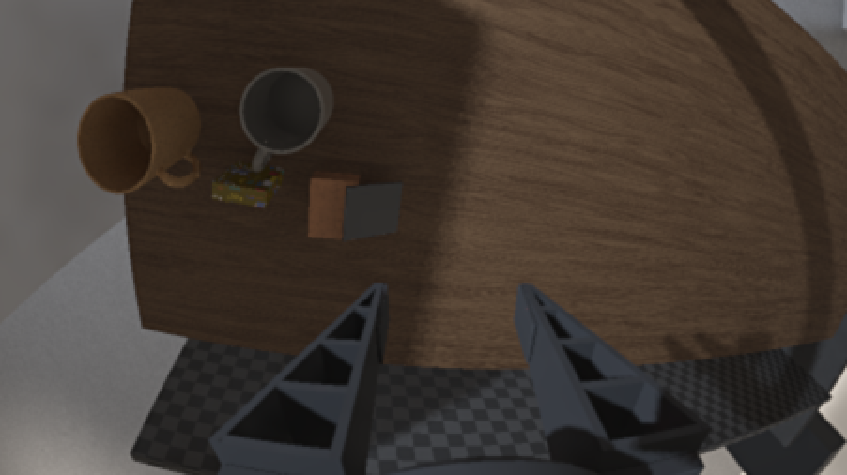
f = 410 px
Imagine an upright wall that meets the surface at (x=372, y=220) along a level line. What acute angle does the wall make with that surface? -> 58 degrees
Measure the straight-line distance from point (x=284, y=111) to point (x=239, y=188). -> 4.4 inches
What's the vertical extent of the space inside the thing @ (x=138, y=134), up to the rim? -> 4.6 inches
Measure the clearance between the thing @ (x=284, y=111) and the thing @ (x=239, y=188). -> 0.4 inches
